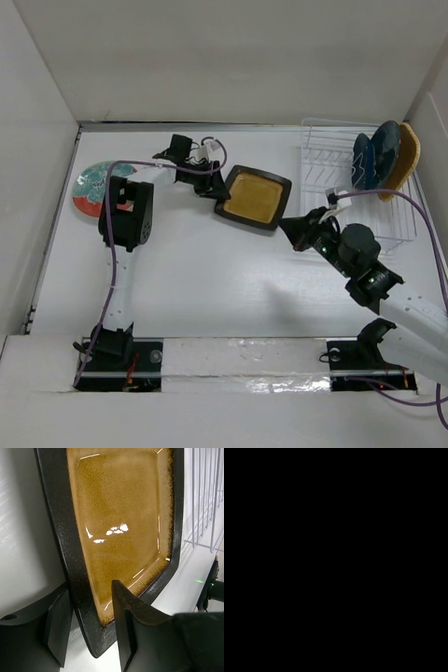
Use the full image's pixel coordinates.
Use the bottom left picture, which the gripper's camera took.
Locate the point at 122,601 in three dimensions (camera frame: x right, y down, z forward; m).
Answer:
(0.005, 0.022, 0.096)

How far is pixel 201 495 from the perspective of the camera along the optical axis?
369 millimetres

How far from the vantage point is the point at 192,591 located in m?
0.462

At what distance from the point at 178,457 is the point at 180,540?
0.102 meters

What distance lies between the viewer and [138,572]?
207 mm

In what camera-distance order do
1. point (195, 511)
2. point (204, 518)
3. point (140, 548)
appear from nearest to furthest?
1. point (140, 548)
2. point (195, 511)
3. point (204, 518)

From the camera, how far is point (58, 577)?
0.423 ft

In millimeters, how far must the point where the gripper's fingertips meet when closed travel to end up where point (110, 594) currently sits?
30

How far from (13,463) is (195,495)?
1.087 ft

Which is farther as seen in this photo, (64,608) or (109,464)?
(109,464)

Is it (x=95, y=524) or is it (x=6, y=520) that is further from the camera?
(x=95, y=524)

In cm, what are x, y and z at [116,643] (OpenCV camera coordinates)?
(0.6, 9.7, 21.2)

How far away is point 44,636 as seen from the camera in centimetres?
7.1

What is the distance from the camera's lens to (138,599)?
0.099 m

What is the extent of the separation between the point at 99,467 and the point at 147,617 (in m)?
0.111

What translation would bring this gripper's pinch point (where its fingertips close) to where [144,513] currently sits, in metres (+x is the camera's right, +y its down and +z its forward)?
(0.051, -0.067, 0.048)

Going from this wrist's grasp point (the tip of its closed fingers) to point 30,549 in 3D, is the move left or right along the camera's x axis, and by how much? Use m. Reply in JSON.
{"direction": "left", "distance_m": 0.033}

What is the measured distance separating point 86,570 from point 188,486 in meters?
0.263

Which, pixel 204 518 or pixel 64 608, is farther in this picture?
pixel 204 518

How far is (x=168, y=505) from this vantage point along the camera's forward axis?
0.722 ft

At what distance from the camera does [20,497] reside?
98 mm

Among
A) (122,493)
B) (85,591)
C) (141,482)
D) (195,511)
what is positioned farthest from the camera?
(195,511)

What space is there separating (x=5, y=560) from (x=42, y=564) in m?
0.024

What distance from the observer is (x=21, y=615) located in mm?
73

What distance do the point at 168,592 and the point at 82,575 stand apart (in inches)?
9.31

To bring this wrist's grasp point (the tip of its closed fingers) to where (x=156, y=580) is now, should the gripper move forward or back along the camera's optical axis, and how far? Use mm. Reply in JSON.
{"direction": "forward", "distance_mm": 70}

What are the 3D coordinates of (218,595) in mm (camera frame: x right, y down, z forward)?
(318, 109, 567)
